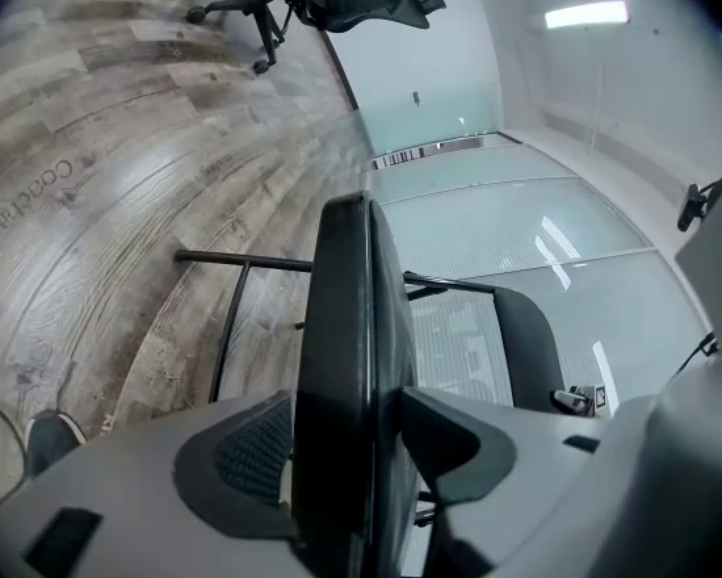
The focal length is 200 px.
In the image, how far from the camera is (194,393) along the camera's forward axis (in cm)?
30.5

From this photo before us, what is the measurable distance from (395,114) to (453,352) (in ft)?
12.756

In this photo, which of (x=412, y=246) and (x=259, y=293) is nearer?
(x=259, y=293)

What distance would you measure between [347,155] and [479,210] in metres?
1.389

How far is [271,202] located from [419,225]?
1.246 meters

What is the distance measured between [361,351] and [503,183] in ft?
7.704

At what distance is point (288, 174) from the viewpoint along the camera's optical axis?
793 mm

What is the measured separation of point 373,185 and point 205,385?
8.790 feet

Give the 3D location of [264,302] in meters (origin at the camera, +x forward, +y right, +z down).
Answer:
(0.571, -0.298, 0.042)

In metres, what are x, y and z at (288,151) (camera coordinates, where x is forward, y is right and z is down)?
(0.807, -0.340, -0.662)

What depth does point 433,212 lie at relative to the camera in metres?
1.640

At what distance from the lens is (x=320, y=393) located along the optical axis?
0.098 m

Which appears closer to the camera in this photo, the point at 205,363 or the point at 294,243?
the point at 205,363

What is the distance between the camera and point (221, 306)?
16.43 inches

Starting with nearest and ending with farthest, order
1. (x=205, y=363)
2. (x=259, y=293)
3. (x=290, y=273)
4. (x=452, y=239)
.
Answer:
1. (x=205, y=363)
2. (x=259, y=293)
3. (x=290, y=273)
4. (x=452, y=239)

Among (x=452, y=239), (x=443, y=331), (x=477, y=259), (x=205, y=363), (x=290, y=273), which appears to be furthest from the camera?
(x=452, y=239)

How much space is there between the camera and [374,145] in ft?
10.860

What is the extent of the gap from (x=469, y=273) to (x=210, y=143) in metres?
1.337

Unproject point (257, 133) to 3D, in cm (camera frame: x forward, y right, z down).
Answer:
(60.9, -39.6, -62.0)

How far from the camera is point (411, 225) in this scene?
5.298 feet

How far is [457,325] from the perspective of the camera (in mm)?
986

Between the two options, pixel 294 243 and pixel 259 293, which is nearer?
pixel 259 293

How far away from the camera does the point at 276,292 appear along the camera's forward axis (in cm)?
62.8
